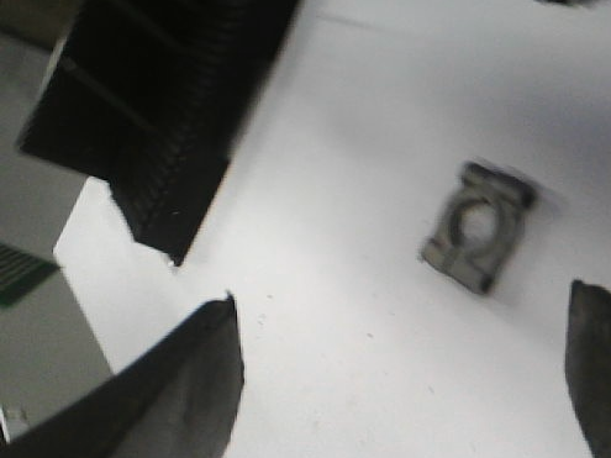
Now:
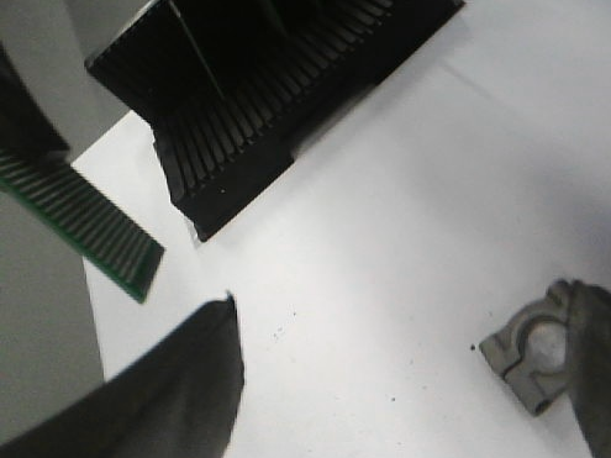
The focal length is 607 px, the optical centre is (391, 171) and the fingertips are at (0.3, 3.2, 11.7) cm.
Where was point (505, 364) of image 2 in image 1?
[443, 261]
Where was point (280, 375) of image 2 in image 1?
[273, 357]
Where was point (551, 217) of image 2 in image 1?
[449, 111]
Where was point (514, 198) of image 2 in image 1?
[415, 108]
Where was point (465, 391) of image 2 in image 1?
[425, 301]
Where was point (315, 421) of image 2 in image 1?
[313, 384]
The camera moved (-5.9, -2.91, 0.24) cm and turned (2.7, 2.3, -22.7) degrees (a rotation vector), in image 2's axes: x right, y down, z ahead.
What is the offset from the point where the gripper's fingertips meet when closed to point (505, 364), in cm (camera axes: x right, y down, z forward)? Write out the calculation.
Same point in image 1: (443, 261)
Lens distortion: small
Corrected for the turn = (443, 261) rotated by (-2.7, -2.3, 22.7) degrees = (375, 298)
Disparity in x = 375 − 505 = -130 px
Pixels from centre = 375 − 391 = -16 px
Depth = (focal length × move right − pixels from centre × move ahead) ÷ disparity = (607 × (-5.9) − (-16) × 0.24) ÷ (-130) = (-3581.3 − (-3.84)) ÷ (-130) = -3577.46 ÷ (-130) = 27.5 cm
Right of the camera = (x − centre x) × depth ÷ focal length = (505 − 391) × 27.5 ÷ 607 = 5.2 cm
Down from the camera = (y − centre y) × depth ÷ focal length = (364 − 171) × 27.5 ÷ 607 = 8.7 cm
Offset = (right, down, depth) − fingertips = (5.2, 8.7, 27.5) − (0.3, 3.2, 11.7) = (4.9, 5.5, 15.8) cm
Between the fingers? no
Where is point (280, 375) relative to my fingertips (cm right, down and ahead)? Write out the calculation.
Same point in image 1: (273, 357)
Lens distortion: small
Corrected for the turn = (273, 357) rotated by (-2.7, -2.3, 22.7) degrees = (176, 324)
Disparity in x = 176 − 280 = -104 px
Pixels from centre = 176 − 391 = -215 px
Depth = (focal length × move right − pixels from centre × move ahead) ÷ disparity = (607 × (-5.9) − (-215) × 0.24) ÷ (-104) = (-3581.3 − (-51.6)) ÷ (-104) = -3529.7 ÷ (-104) = 33.9 cm
Right of the camera = (x − centre x) × depth ÷ focal length = (280 − 391) × 33.9 ÷ 607 = -6.2 cm
Down from the camera = (y − centre y) × depth ÷ focal length = (375 − 171) × 33.9 ÷ 607 = 11.4 cm
Offset = (right, down, depth) − fingertips = (-6.2, 11.4, 33.9) − (0.3, 3.2, 11.7) = (-6.5, 8.2, 22.2) cm
Between the fingers? no
